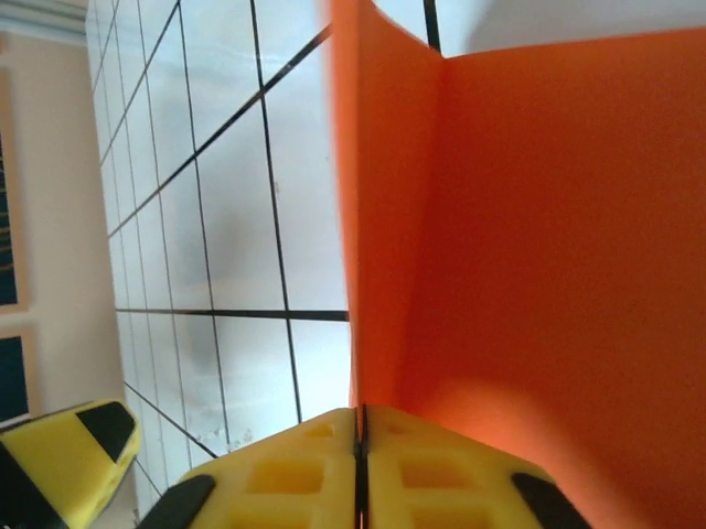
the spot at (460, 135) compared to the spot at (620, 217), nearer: spot at (620, 217)
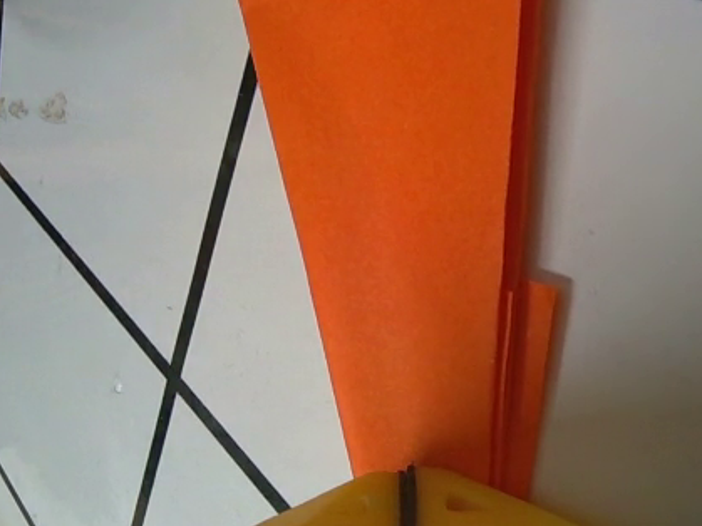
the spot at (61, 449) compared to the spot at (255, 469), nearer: spot at (255, 469)
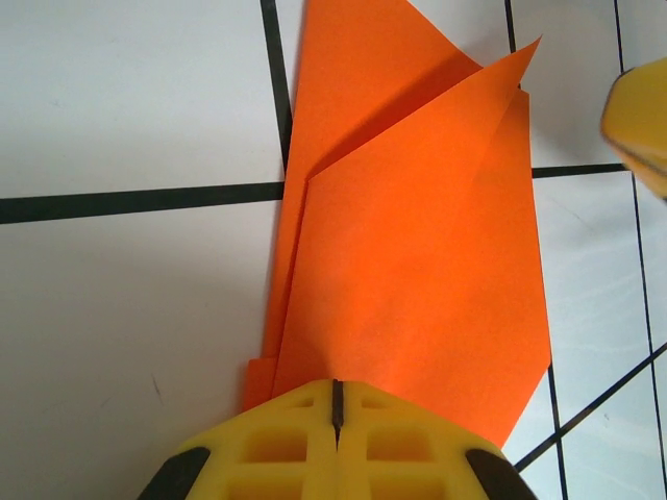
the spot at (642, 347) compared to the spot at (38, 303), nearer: spot at (38, 303)
